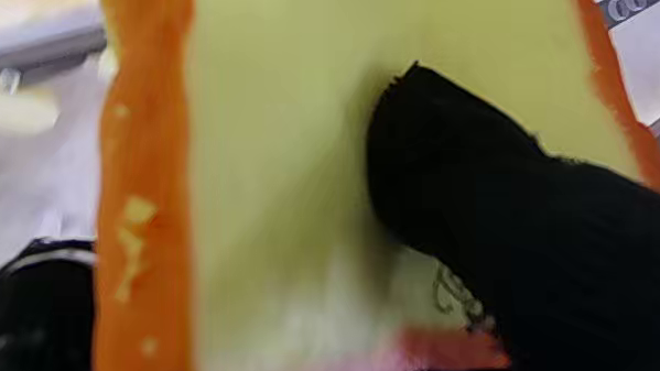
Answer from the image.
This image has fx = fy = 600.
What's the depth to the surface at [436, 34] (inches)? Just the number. 4.0
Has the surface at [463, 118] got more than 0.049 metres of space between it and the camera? Yep.
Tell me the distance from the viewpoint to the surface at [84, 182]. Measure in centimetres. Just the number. 39.6
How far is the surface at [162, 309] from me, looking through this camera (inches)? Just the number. 2.5
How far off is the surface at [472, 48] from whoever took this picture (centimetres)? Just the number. 10.3
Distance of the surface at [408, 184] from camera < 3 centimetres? Nope.
